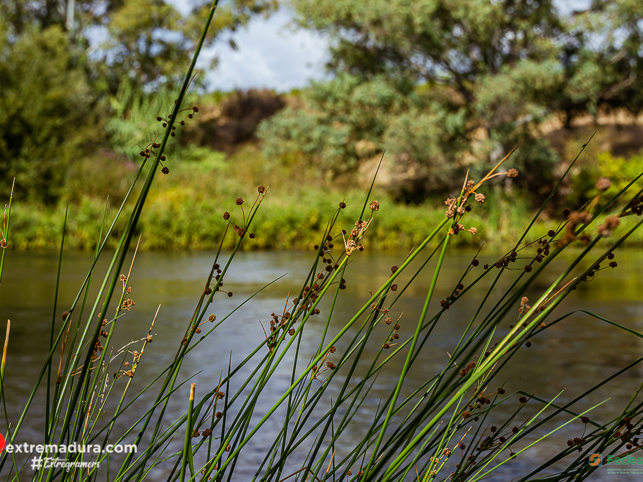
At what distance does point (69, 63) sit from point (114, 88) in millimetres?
1996

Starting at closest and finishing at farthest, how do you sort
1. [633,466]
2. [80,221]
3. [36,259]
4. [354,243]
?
[354,243]
[633,466]
[36,259]
[80,221]

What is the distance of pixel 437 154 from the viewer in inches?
742

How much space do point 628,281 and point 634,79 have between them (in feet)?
41.1

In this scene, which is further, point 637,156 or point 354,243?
point 637,156

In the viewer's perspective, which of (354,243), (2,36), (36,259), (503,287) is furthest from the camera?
(2,36)

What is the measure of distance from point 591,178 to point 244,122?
15.1m

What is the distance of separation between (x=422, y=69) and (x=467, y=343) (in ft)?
65.9

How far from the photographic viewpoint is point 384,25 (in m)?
19.1

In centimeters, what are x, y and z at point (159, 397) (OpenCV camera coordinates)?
(-30, 29, 138)

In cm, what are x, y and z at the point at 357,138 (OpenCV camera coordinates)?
(100, -288, 2103)

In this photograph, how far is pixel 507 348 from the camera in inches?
43.5

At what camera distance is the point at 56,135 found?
56.7 feet

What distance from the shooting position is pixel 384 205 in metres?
17.6

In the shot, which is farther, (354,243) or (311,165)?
(311,165)

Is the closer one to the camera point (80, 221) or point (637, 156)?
point (80, 221)

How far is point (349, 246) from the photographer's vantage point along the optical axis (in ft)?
4.08

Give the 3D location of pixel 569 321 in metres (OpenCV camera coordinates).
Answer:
(2.13, 0.69, 6.45)

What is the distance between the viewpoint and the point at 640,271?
423 inches

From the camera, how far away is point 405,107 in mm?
20484

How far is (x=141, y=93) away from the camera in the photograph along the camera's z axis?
2757cm

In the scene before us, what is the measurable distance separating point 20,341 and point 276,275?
4.88 m

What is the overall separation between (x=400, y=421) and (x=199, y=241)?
12.1 m
